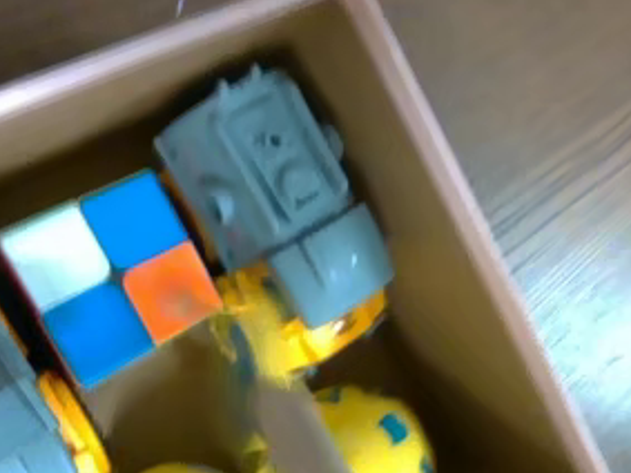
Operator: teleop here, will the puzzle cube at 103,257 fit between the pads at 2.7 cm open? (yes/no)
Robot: no
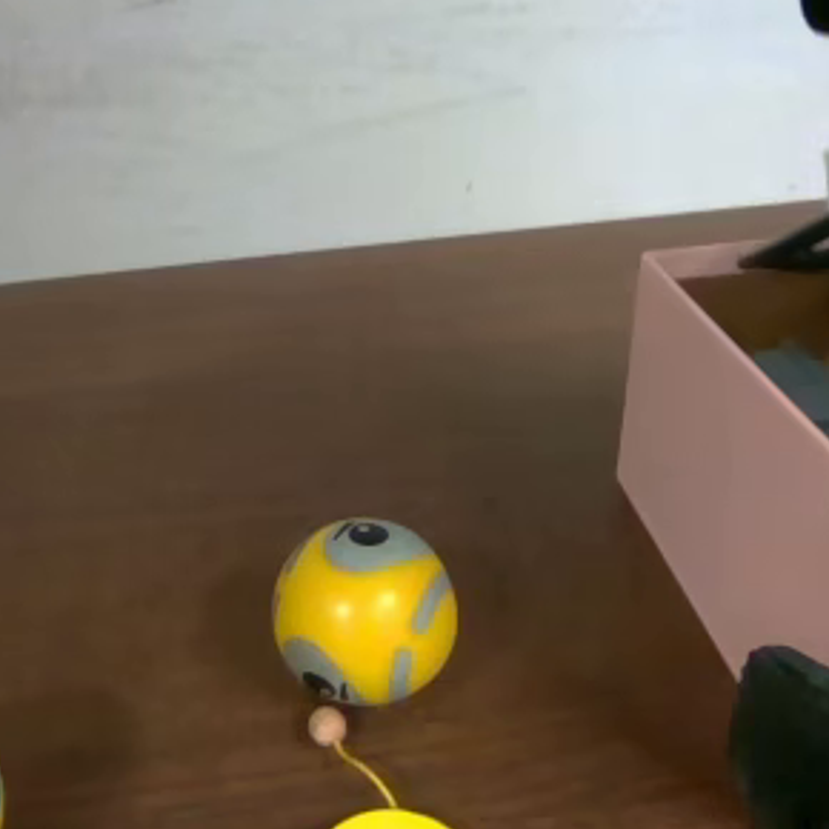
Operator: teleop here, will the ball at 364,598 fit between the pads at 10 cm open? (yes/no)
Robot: yes
